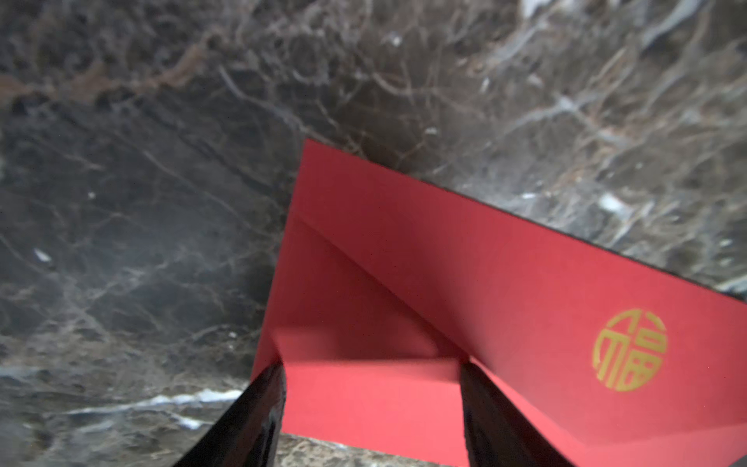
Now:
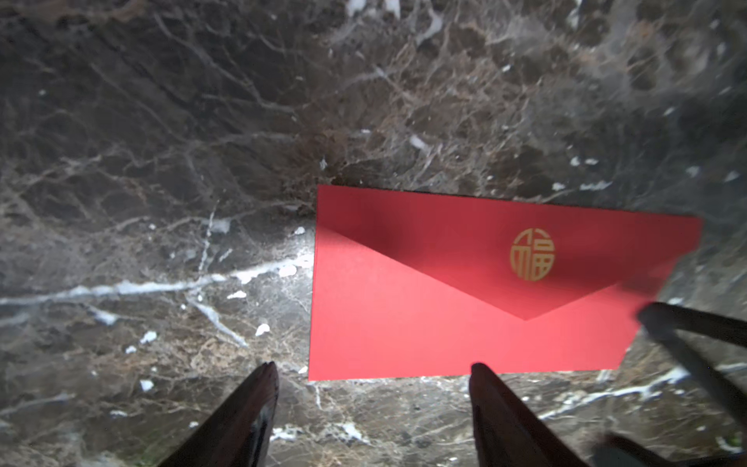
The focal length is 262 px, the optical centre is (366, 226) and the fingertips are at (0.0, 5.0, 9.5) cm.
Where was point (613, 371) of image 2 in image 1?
out of view
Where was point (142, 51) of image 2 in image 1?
[206, 125]
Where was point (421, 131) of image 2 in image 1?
[621, 186]
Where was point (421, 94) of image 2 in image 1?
[633, 130]
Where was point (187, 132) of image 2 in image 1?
[270, 224]
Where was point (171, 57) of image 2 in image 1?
[246, 126]
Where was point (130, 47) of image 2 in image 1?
[190, 121]
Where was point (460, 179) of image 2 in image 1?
[673, 249]
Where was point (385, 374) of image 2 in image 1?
out of view
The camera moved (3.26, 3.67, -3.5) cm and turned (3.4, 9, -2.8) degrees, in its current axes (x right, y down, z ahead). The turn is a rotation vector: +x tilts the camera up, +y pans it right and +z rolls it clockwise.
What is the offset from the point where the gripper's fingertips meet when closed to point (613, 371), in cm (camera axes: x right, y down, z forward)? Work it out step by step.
Same point in image 1: out of view, so can't triangulate
Depth by eye ≈ 19.4 cm
Right of the camera ≈ 18.3 cm
Down from the camera ≈ 10.1 cm
From the fingertips = (right, down, depth) − fingertips = (18.3, 10.1, 19.4) − (0.0, 5.0, 9.5) = (18.3, 5.1, 9.9) cm
If I closed now, would that point be between the fingertips? no
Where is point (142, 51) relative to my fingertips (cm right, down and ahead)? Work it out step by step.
Same point in image 1: (206, 125)
Lens distortion: small, but non-square pixels can throw off triangulation
Depth by eye ≈ 9.2 cm
Right of the camera ≈ -7.9 cm
Down from the camera ≈ -5.8 cm
From the fingertips = (right, down, depth) − fingertips = (-7.9, -5.8, 9.2) − (0.0, 5.0, 9.5) = (-7.9, -10.8, -0.3) cm
If I closed now, would that point be between the fingertips? no
